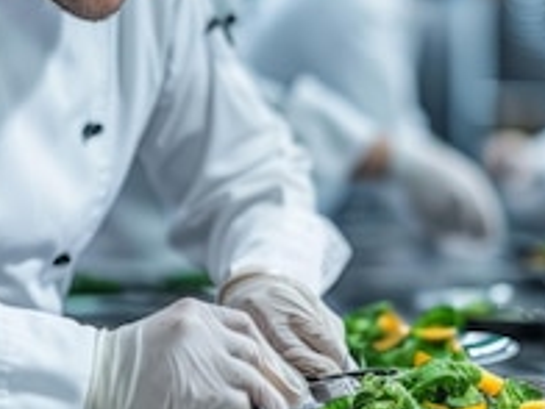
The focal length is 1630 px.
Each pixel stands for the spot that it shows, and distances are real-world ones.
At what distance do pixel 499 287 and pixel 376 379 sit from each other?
151 centimetres

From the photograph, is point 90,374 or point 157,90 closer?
point 90,374

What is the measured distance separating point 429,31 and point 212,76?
12.5ft

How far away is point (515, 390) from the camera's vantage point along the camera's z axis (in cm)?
185

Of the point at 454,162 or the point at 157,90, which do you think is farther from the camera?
the point at 454,162

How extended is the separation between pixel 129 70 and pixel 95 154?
0.51ft

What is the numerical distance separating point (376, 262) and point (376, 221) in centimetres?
157

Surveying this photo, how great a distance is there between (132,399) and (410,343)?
2.09ft

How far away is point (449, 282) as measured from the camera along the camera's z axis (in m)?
3.47

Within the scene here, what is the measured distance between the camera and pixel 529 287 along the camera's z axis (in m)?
3.38

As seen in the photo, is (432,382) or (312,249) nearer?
(432,382)

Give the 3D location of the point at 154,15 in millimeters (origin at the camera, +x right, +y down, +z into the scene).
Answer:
(-171, -276, 2384)

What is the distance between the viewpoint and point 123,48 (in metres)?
2.32

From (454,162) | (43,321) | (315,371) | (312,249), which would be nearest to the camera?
(43,321)

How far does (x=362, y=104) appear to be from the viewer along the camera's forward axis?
4.72 metres

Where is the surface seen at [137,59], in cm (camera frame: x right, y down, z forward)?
(-19, -21, 233)

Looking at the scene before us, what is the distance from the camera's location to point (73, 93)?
2.18m

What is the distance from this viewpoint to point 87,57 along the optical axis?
2215 millimetres

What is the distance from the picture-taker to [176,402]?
167 cm

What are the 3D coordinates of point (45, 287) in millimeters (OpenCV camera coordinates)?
(-307, 113, 2255)

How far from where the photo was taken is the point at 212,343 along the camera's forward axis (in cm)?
172

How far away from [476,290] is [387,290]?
7.7 inches

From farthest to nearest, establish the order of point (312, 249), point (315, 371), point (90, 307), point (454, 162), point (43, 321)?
point (454, 162), point (90, 307), point (312, 249), point (315, 371), point (43, 321)
